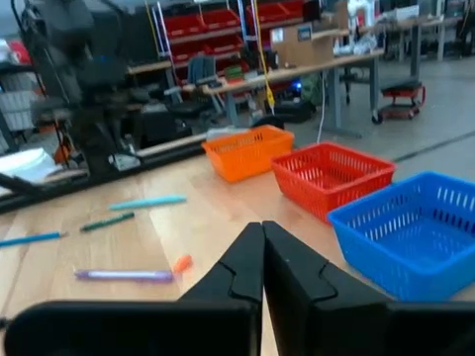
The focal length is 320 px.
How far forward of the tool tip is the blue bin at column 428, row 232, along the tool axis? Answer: 21.4cm
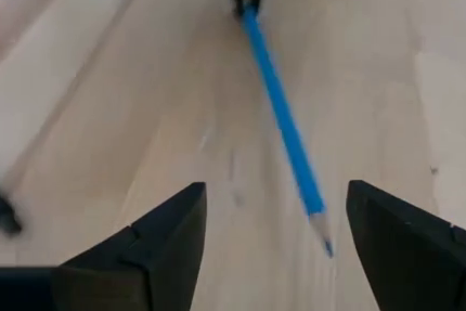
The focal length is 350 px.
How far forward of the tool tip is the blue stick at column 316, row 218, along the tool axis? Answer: 2.9cm
